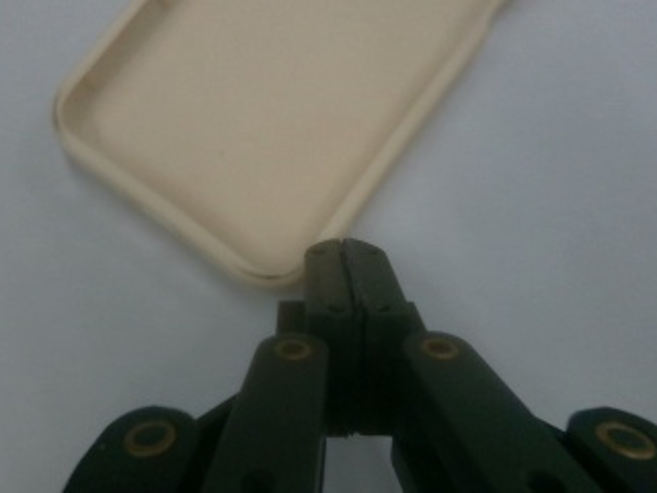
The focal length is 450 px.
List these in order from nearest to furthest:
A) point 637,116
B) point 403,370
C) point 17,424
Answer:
1. point 403,370
2. point 17,424
3. point 637,116

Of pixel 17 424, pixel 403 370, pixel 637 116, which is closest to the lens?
pixel 403 370

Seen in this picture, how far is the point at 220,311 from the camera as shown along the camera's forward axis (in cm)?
11.4

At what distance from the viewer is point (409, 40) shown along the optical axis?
0.128 metres

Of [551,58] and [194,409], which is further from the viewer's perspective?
[551,58]

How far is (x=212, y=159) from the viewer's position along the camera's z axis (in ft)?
0.397

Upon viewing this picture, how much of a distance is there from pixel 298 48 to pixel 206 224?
5.7 cm

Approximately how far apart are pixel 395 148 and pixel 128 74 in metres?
0.079

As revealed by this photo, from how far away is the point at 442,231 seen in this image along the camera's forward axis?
0.119m

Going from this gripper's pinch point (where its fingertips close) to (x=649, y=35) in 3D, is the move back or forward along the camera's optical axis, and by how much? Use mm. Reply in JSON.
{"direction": "forward", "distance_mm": 20}

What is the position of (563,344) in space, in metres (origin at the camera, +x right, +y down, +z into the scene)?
(0.059, 0.024, 0.115)

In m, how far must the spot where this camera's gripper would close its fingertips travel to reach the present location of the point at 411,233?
0.023

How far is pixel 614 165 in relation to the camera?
125 millimetres

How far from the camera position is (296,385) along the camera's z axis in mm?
63

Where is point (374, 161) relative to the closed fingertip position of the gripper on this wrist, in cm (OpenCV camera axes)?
(1.0, -2.9, 0.8)

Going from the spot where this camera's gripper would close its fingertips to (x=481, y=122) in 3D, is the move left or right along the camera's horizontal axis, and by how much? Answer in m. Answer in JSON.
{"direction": "right", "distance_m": 0.040}

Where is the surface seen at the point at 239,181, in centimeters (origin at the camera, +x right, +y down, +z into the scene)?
(-2.4, -1.8, 12.0)

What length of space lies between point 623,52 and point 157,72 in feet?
0.437

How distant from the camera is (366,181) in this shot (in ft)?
0.393

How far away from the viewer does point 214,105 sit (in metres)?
0.124

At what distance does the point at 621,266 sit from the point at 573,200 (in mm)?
20

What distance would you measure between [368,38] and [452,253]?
66 mm

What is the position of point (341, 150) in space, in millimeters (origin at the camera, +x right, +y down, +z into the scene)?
(3, -26, 122)

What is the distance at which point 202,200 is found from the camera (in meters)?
0.119

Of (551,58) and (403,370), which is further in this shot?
(551,58)
